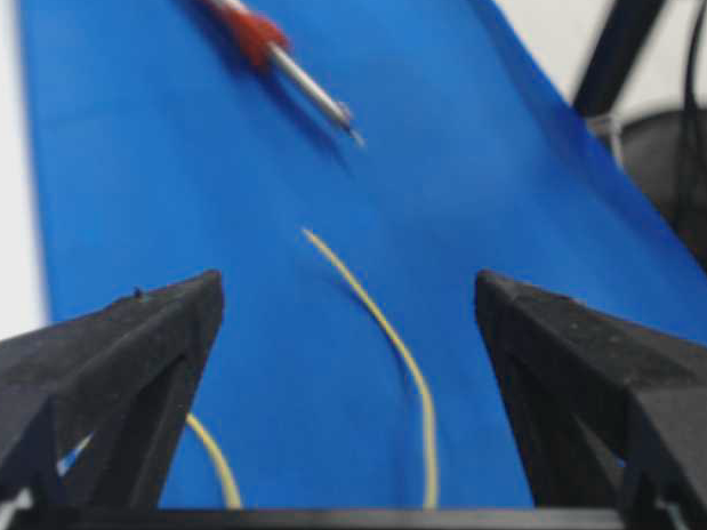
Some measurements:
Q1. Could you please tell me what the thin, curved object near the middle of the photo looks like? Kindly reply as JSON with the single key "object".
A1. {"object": "yellow wire-like strand"}

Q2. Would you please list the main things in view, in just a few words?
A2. Blue surface, yellow strands, red-and-silver pointed tool, black gripper fingers

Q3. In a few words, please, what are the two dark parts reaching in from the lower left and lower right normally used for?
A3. Gripping and picking up objects

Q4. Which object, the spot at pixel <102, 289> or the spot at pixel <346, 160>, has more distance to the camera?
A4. the spot at pixel <346, 160>

